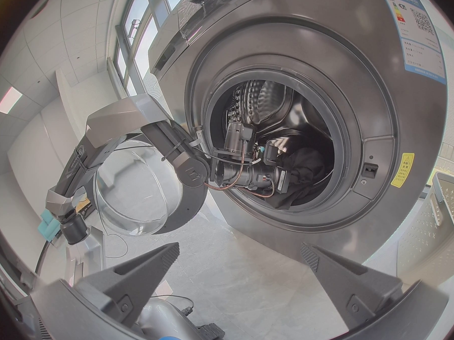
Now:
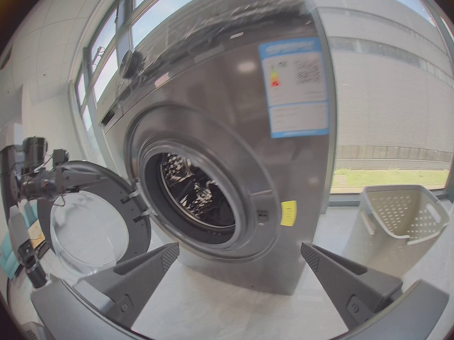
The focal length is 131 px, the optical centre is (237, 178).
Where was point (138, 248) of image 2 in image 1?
[192, 204]
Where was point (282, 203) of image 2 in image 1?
[403, 154]
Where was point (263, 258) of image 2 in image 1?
[342, 228]
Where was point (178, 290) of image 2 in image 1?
[224, 252]
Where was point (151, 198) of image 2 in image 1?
[214, 148]
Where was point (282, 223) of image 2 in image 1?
[392, 182]
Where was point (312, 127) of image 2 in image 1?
moved
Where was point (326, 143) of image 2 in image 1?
moved
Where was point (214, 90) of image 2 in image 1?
[336, 5]
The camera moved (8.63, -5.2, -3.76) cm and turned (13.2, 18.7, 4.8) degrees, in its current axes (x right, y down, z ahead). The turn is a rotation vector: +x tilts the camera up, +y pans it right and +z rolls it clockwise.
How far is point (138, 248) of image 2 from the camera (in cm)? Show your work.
Match in image 1: (192, 204)
Lens distortion: too large to triangulate
Estimated depth ≈ 36.4 cm
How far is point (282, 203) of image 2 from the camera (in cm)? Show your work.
Match in image 1: (403, 154)
Lens distortion: too large to triangulate
Estimated depth ≈ 18.7 cm
